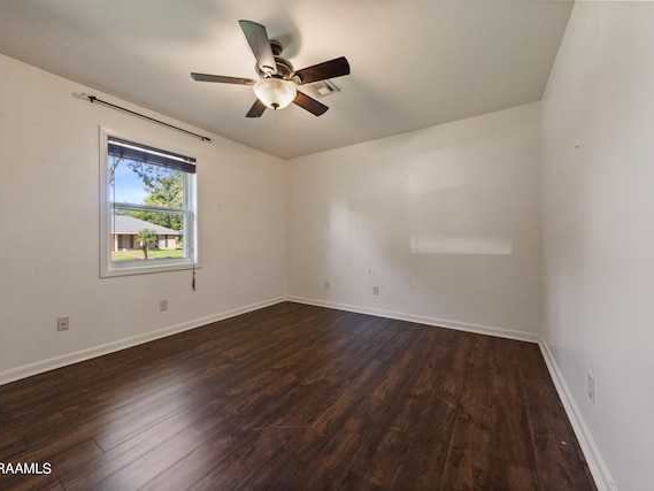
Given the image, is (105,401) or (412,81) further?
(412,81)

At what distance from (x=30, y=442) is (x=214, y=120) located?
3059mm

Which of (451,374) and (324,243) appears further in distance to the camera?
(324,243)

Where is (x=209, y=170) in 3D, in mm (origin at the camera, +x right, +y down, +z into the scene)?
(-1574, -993, 3371)

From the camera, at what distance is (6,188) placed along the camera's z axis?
6.26 feet

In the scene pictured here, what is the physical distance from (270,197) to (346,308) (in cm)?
222

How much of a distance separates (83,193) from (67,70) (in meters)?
1.02

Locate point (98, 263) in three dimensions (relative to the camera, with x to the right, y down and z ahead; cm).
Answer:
(-221, 18, 239)

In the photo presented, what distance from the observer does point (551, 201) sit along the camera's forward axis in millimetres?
2281

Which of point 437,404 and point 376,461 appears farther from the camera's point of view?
point 437,404

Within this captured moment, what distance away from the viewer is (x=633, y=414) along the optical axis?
981mm

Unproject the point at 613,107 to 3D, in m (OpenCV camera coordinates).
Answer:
(1.24, -0.60, 1.18)

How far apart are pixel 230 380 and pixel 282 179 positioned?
342cm

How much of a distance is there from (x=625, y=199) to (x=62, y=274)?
370cm

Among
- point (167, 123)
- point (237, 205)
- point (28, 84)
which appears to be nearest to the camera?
point (28, 84)

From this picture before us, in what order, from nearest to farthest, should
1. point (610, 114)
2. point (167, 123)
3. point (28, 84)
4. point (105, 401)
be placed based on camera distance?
point (610, 114) → point (105, 401) → point (28, 84) → point (167, 123)

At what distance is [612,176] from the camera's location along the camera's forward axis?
118 cm

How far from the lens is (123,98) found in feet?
8.27

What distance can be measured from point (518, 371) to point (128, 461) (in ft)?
8.99

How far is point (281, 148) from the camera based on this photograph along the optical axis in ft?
13.2

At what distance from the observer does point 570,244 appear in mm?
1743

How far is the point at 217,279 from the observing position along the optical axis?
3499 millimetres

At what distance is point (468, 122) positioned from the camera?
10.2ft
